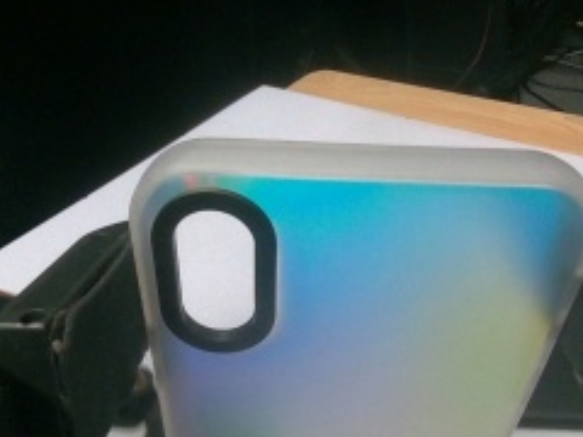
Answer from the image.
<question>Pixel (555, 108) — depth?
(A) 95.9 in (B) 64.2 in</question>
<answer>B</answer>
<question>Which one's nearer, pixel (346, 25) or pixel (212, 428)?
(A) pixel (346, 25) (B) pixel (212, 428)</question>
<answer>B</answer>
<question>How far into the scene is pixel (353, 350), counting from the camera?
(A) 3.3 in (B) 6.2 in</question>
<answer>A</answer>
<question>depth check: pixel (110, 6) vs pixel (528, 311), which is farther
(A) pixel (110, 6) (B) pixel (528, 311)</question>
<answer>A</answer>
